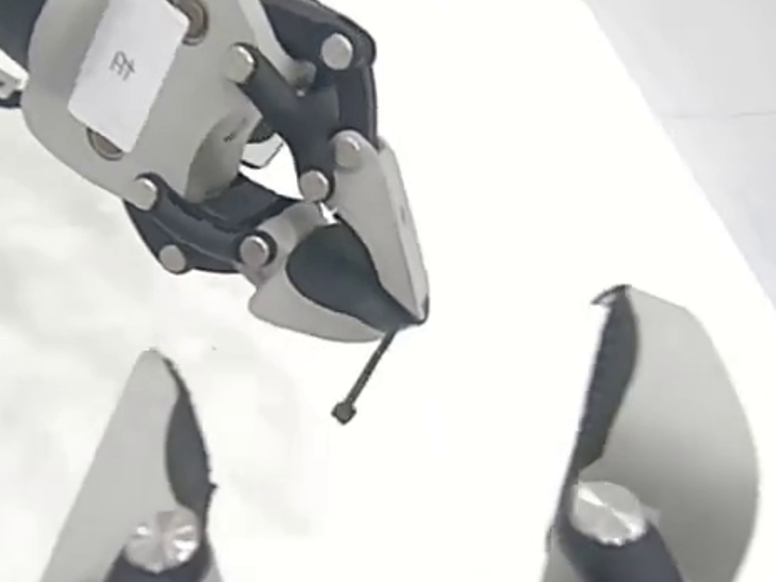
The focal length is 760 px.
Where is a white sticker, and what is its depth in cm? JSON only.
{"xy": [133, 51], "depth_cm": 18.4}
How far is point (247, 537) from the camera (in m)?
0.331
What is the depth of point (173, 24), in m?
0.180
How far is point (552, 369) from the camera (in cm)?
43.4
